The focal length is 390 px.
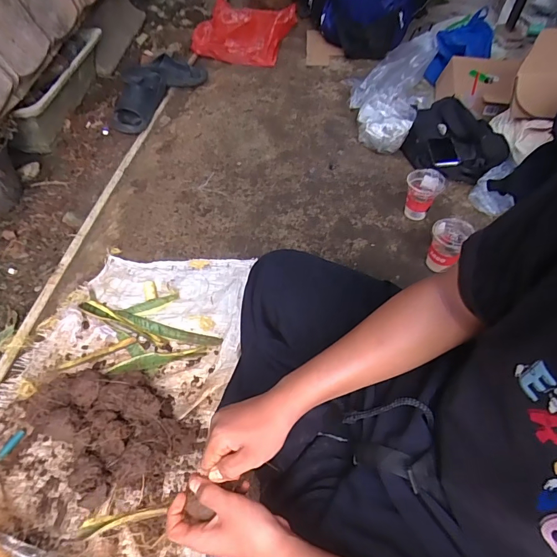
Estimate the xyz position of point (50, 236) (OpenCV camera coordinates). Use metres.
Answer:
(-0.598, -0.110, 1.029)

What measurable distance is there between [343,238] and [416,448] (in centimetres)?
66.7

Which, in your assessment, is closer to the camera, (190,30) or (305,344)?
(305,344)

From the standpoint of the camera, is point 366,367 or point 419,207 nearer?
point 366,367

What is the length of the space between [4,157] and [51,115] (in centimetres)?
24.7

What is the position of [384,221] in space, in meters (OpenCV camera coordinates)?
(0.295, -0.158, 1.093)

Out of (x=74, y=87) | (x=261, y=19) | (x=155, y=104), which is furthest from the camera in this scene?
(x=261, y=19)

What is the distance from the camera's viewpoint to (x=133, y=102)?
1.37 meters

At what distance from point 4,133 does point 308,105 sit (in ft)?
3.46

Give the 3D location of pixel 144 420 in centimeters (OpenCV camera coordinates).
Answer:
(-23.4, 24.8, 68.6)

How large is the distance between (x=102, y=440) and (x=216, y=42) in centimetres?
179.0

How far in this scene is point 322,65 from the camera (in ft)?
6.09

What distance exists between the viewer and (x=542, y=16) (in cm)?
206.5

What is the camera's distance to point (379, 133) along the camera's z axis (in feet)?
4.19

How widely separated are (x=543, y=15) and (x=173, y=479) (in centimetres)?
275.3

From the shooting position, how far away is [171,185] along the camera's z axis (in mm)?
1195

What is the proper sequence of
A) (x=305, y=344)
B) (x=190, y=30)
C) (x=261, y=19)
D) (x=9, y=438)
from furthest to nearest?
(x=261, y=19), (x=190, y=30), (x=9, y=438), (x=305, y=344)

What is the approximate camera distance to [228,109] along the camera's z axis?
1480 mm

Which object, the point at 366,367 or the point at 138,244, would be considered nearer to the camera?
the point at 366,367

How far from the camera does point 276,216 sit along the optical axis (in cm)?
109.5

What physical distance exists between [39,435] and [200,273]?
457mm

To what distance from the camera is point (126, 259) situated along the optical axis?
97.2 centimetres

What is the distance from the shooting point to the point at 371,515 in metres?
0.47
